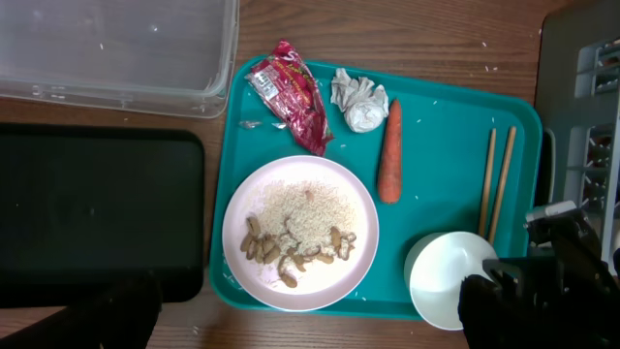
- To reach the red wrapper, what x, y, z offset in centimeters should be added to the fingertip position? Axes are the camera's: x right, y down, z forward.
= (-3.3, -14.7, 27.2)
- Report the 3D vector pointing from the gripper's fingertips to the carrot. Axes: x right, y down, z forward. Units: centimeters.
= (9.8, -4.2, 28.7)
